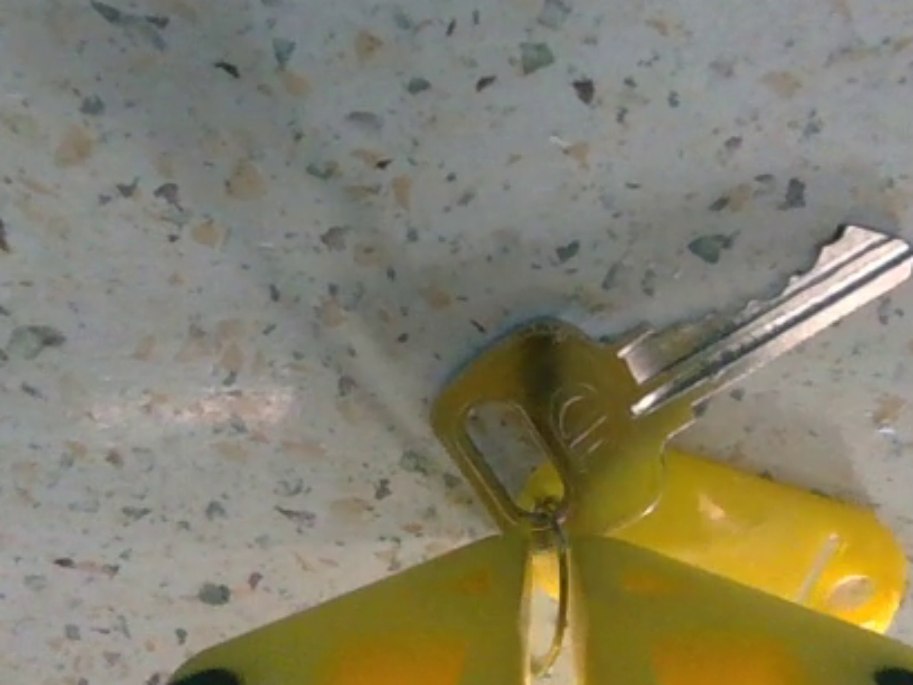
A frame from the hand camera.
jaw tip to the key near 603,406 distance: 0.7 in.
